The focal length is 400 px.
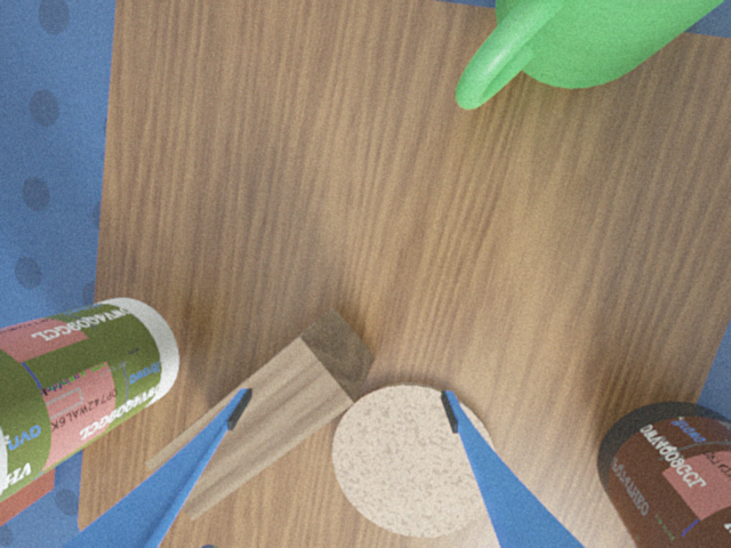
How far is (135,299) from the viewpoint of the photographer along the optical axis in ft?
0.800

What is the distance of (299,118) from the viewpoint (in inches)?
8.17

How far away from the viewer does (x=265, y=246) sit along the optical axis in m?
0.222

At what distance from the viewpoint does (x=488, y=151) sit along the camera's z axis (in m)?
0.193

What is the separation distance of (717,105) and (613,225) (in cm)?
6.3

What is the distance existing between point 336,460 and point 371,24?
231mm

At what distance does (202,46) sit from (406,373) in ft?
0.672

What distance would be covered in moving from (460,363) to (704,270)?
4.65 inches

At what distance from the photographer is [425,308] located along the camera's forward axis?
0.210 meters

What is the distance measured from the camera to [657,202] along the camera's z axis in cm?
18.2

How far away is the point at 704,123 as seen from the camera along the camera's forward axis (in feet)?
0.571

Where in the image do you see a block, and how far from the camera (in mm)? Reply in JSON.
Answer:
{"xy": [278, 409], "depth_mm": 175}

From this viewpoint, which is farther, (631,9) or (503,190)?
(503,190)

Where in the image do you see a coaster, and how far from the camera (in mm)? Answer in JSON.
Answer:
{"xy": [407, 461], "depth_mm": 221}

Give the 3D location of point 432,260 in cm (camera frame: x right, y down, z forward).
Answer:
(3.4, -0.7, 20.6)

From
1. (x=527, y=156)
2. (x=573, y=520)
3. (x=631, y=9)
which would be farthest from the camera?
(x=573, y=520)

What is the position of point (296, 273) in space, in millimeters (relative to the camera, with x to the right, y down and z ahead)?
(-38, 0, 221)

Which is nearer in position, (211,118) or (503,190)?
(503,190)

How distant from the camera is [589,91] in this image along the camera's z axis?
181 mm
